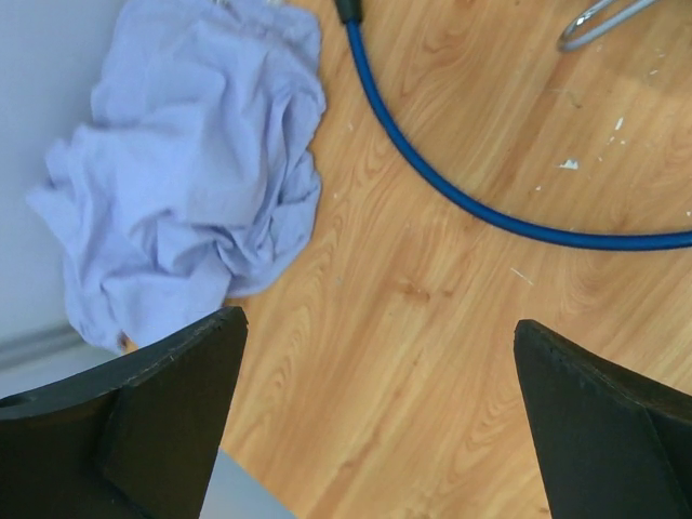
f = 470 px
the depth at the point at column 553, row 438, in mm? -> 109 mm
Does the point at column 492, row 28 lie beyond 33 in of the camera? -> no
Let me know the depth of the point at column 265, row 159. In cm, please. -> 41.9 cm
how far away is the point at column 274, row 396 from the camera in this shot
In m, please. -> 0.529 m
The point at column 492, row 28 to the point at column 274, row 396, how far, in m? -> 0.422 m
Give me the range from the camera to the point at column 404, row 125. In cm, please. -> 40.1 cm
